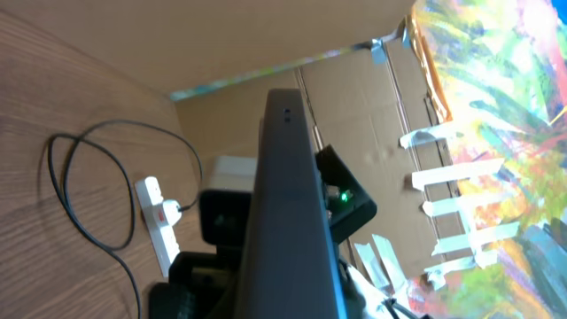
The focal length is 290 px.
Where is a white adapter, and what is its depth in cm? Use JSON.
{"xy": [162, 213], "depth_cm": 56.5}
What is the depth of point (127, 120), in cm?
62.5
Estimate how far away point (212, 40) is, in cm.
64.0
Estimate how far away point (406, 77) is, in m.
0.972
